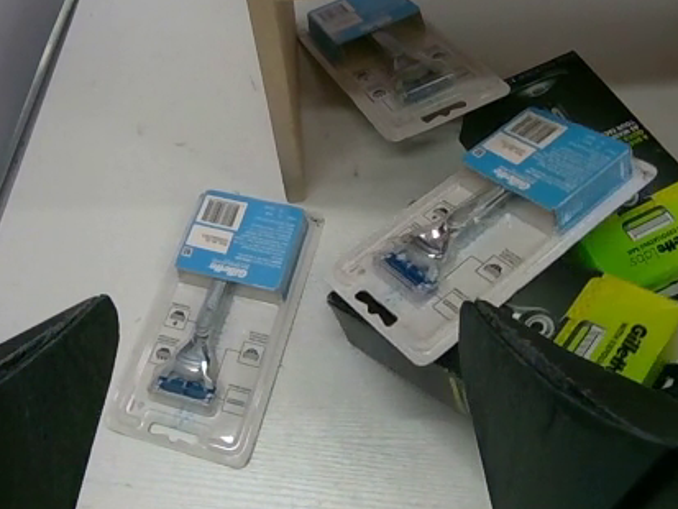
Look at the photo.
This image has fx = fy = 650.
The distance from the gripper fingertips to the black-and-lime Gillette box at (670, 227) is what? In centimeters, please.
36.5
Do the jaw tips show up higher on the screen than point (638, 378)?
yes
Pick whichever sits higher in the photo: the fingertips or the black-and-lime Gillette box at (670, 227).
the black-and-lime Gillette box at (670, 227)
